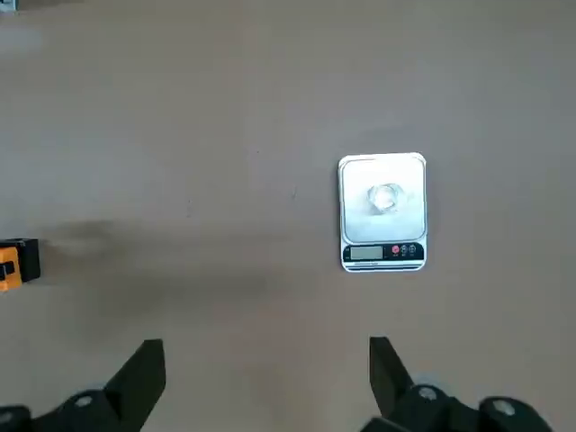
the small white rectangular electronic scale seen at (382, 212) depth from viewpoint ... 59.0 cm
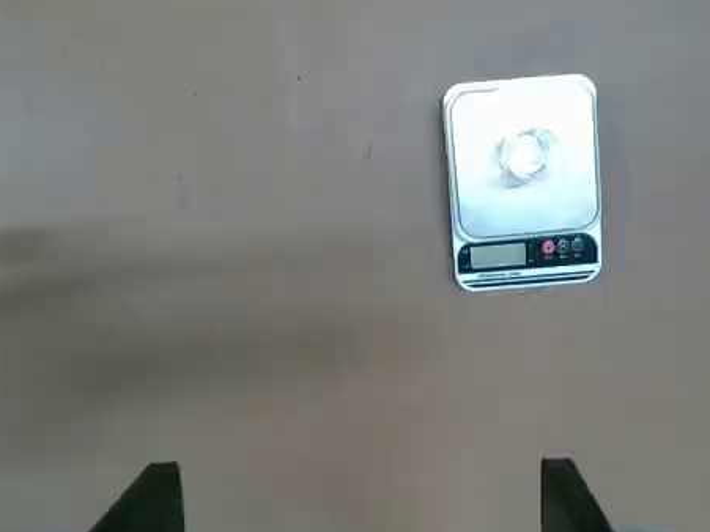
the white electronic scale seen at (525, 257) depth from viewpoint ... 59.7 cm
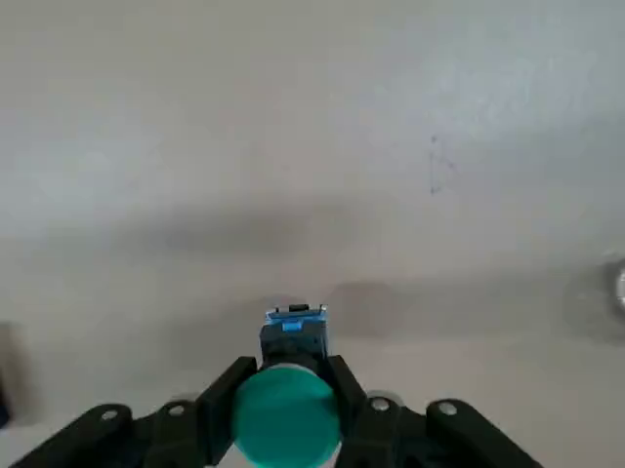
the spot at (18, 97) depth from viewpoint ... 22.9 cm
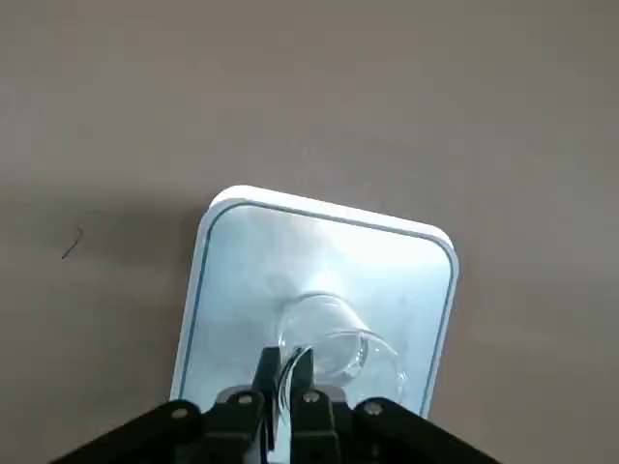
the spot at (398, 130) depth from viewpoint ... 23.0 cm
